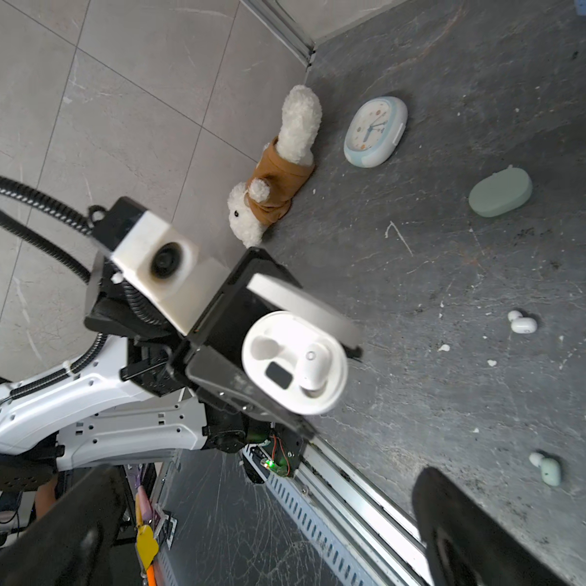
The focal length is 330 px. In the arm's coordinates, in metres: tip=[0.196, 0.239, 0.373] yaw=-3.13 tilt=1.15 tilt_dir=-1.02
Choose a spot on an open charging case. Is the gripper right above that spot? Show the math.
Open charging case: pixel (293, 362)
Going straight down, the gripper lands at: (547, 460)
Error right in the picture: about -0.032 m
Error up in the picture: about 0.045 m
Picture right, in the arm's axes = (cos(yaw), sin(yaw)) = (cos(-3.13), sin(-3.13)) = (-1.000, -0.012)
Picture up, in the arm's axes = (-sin(yaw), cos(yaw)) = (0.012, -1.000)
Move = error right * picture right + error up * picture up = -0.032 * (-1.000, -0.012) + 0.045 * (0.012, -1.000) = (0.033, -0.045) m
New position = tip + move = (0.196, 0.239) + (0.033, -0.045) = (0.229, 0.194) m
Length of the move = sqrt(0.033^2 + (-0.045)^2) = 0.056 m
Lined up (within 0.02 m)? 0.056 >= 0.02, so no
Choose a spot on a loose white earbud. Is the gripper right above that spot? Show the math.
Loose white earbud: pixel (522, 323)
Going straight down, the gripper lands at: (547, 460)
Error right in the picture: about 0.015 m, ignoring height (the point only appears left of the landing spot because of the viewpoint)
Error up in the picture: about 0.120 m
Picture right, in the arm's axes = (cos(yaw), sin(yaw)) = (cos(-3.13), sin(-3.13)) = (-1.000, -0.012)
Picture up, in the arm's axes = (-sin(yaw), cos(yaw)) = (0.012, -1.000)
Move = error right * picture right + error up * picture up = 0.015 * (-1.000, -0.012) + 0.120 * (0.012, -1.000) = (-0.014, -0.120) m
New position = tip + move = (0.196, 0.239) + (-0.014, -0.120) = (0.182, 0.119) m
Length of the move = sqrt((-0.014)^2 + (-0.120)^2) = 0.121 m
Lined up (within 0.02 m)? 0.121 >= 0.02, so no
